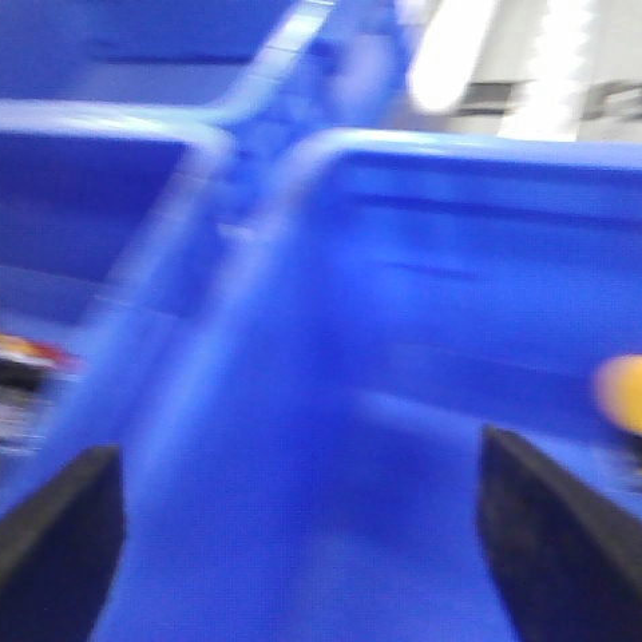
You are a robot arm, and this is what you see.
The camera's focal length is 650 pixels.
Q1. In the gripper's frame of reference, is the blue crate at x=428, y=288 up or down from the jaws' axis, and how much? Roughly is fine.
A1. Shift 2 inches down.

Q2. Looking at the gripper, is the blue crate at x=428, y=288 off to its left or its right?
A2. From what I can see, right.

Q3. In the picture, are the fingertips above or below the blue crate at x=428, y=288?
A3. In the picture, the fingertips are below the blue crate at x=428, y=288.

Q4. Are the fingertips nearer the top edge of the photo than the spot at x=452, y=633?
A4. Yes.

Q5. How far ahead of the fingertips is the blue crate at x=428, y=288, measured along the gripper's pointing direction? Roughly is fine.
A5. That'd be 9 inches.

